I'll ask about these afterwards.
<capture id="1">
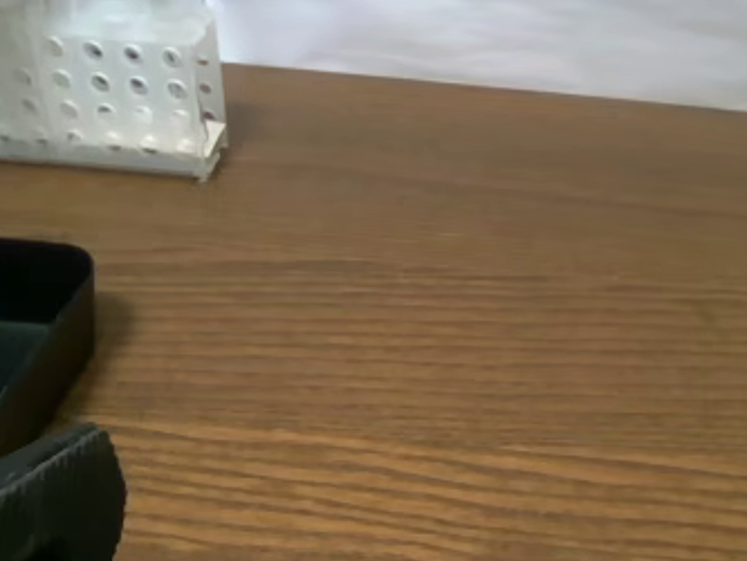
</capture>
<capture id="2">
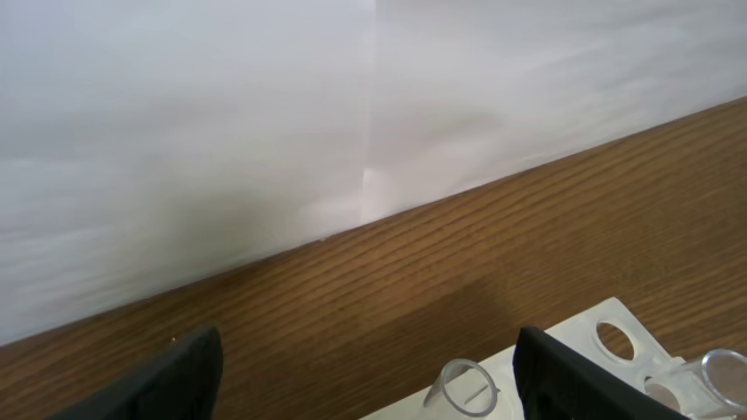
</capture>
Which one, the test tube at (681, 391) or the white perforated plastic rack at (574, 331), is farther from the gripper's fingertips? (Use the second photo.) The test tube.
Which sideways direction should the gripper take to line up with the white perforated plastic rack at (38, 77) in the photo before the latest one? Left.
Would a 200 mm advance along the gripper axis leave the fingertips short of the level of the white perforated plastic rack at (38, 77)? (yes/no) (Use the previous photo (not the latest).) Yes.
